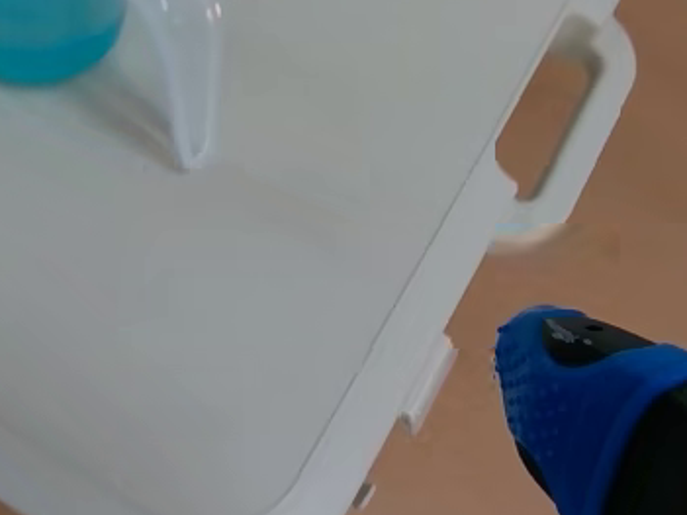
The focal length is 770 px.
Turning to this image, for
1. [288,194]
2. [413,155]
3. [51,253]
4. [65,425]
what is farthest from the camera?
[413,155]

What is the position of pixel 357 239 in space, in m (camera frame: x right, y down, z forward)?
(0.005, -0.007, 0.324)

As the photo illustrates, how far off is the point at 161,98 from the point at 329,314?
0.382 ft

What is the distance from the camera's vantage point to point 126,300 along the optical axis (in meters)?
0.287

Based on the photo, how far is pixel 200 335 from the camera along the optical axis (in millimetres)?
290

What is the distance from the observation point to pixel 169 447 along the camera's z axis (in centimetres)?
27.1

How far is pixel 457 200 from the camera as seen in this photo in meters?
0.345

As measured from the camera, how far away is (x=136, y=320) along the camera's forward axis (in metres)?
0.285

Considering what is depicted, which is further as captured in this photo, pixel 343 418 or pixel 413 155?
pixel 413 155

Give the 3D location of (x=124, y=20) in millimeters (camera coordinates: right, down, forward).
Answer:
(-91, -98, 315)

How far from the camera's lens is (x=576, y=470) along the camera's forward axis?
0.098 metres

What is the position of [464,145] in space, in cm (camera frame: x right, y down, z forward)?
(5.4, -5.0, 35.8)

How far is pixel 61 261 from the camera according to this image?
0.939 ft

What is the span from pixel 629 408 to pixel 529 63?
0.320 m

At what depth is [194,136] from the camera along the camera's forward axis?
0.312 metres

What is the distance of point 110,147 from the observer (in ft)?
1.017

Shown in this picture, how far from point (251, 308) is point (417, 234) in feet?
0.265

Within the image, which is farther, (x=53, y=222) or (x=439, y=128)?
(x=439, y=128)

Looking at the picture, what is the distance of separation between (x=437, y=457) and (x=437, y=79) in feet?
0.924

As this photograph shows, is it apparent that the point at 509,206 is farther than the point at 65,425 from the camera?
Yes

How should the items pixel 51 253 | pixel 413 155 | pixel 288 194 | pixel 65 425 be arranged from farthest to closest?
1. pixel 413 155
2. pixel 288 194
3. pixel 51 253
4. pixel 65 425

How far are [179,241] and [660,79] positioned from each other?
23.24 inches

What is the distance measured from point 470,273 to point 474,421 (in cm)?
25.4
